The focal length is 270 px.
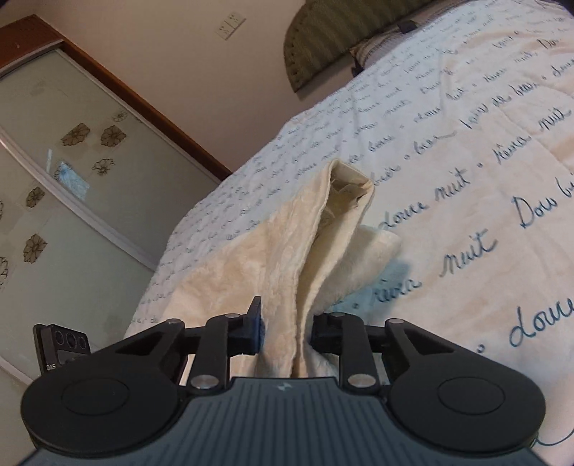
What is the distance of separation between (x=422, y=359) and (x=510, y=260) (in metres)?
0.112

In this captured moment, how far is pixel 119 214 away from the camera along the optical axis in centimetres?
109.9

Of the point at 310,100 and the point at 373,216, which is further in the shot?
the point at 310,100

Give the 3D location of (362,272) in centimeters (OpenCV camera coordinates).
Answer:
(4.1, 1.6, 14.2)

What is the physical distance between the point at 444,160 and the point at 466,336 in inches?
6.03

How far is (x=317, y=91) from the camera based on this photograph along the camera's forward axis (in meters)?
1.243

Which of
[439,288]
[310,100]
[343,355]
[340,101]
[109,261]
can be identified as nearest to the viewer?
[343,355]

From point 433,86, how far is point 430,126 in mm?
102

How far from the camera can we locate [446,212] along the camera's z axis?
17.1cm

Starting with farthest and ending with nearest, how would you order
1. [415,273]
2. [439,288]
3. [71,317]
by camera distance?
[71,317] > [415,273] > [439,288]

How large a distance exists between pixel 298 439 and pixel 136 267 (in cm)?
123.7

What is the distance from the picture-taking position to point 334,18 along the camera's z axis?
0.905 m

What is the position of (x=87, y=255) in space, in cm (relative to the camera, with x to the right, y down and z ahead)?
(-85.0, 4.9, 89.9)

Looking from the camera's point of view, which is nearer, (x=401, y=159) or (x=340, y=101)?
(x=401, y=159)

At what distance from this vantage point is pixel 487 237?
13.7 centimetres

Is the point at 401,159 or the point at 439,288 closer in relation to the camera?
the point at 439,288

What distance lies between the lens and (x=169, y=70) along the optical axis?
1226mm

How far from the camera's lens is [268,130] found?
1484mm

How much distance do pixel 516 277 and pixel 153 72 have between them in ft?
5.965

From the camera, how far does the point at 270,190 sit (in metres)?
0.472

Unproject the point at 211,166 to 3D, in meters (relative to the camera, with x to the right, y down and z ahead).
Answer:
(-0.512, -0.515, 1.686)

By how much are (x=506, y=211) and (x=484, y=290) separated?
0.192 feet

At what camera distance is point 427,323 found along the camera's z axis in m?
0.139
